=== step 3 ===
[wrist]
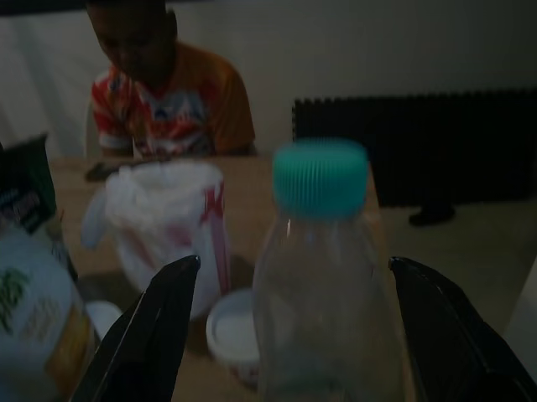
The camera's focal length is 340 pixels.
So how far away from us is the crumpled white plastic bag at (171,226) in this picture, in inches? 10.6 inches
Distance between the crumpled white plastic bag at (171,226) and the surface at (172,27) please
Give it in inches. 25.5 inches
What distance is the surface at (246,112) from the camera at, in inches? 36.2 inches
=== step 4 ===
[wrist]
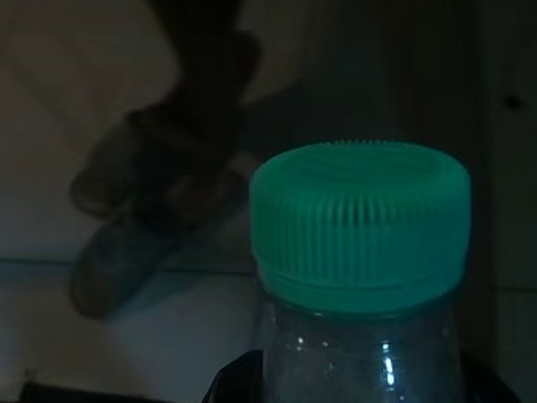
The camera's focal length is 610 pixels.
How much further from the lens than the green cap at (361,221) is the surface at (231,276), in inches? 27.9 inches
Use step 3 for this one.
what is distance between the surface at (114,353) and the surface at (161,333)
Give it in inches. 0.4 inches
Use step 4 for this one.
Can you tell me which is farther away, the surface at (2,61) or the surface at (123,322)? the surface at (2,61)
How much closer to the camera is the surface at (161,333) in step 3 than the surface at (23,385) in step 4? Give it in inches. 27.6 inches
